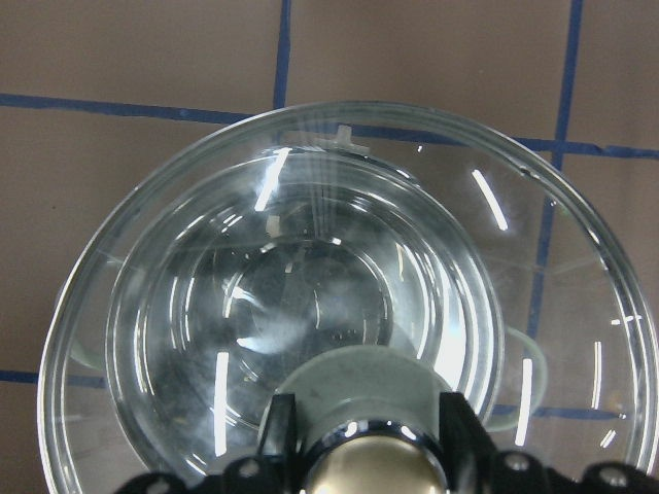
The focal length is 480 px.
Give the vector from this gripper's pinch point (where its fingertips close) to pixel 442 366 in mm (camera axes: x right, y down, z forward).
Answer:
(53, 12, 120)

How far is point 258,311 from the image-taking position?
26.3 cm

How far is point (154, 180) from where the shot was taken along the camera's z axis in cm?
18.4

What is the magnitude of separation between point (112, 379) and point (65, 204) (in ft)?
0.835

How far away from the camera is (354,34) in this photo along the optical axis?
0.396 metres

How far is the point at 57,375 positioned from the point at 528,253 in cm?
31.2

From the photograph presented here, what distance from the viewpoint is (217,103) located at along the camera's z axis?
1.310ft

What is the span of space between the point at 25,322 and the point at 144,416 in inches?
10.42

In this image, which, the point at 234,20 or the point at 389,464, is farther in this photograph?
the point at 234,20

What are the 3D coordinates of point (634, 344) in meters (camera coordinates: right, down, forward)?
(0.120, 0.039, 0.189)

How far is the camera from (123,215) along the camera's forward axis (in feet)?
0.606

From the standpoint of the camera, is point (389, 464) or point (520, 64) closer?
point (389, 464)

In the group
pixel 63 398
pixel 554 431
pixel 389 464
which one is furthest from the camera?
pixel 554 431

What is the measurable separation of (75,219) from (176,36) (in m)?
0.175

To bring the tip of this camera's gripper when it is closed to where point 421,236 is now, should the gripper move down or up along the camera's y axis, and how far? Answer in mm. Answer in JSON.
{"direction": "up", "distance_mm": 63}

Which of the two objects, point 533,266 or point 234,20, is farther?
point 234,20

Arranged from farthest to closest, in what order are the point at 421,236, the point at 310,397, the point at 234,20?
the point at 234,20 → the point at 421,236 → the point at 310,397

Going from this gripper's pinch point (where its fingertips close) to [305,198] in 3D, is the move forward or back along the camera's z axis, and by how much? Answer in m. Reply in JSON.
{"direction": "forward", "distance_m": 0.074}

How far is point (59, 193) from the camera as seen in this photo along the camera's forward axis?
0.404 meters

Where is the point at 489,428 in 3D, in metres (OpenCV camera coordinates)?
(0.122, 0.141, 0.370)

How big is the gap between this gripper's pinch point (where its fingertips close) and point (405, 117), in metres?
0.114

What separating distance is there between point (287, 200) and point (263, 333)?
80 millimetres

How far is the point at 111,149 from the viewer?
401 millimetres

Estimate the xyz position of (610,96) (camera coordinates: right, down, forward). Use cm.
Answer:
(23.7, -12.9, 40.6)

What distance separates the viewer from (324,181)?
22.7cm

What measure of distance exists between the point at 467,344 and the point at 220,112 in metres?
0.271

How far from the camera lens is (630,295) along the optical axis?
0.187 metres
